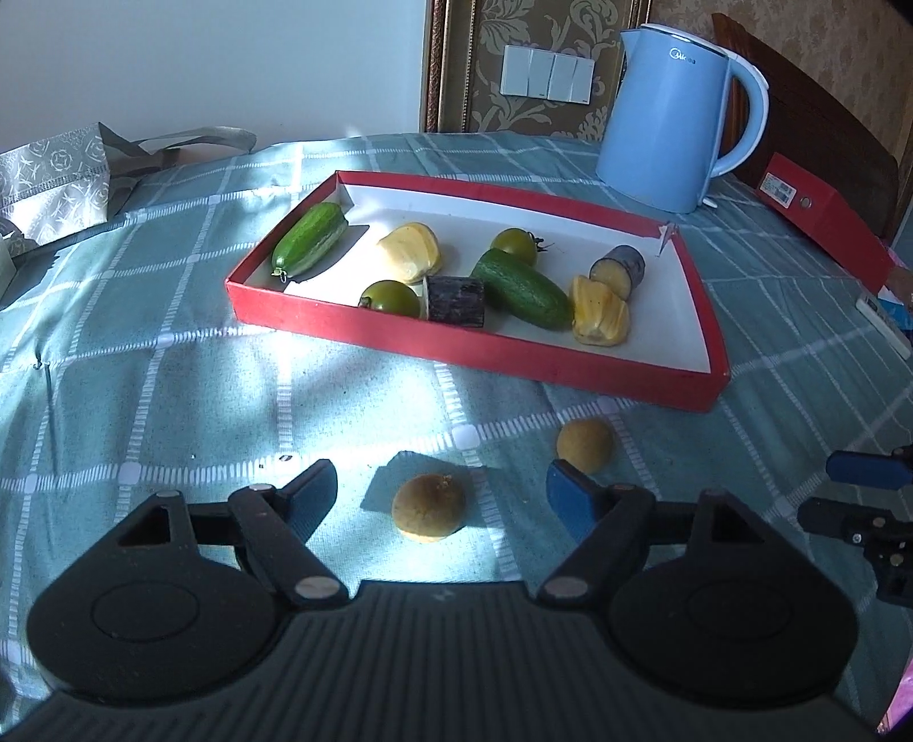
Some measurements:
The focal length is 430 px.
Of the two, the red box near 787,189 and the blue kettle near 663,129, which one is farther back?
The red box
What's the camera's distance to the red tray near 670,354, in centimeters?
26.5 centimeters
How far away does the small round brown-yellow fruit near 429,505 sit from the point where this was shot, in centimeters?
16.3 centimeters
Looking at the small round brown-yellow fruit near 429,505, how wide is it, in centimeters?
3.0 centimeters
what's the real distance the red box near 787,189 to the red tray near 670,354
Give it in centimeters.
55.3 centimeters
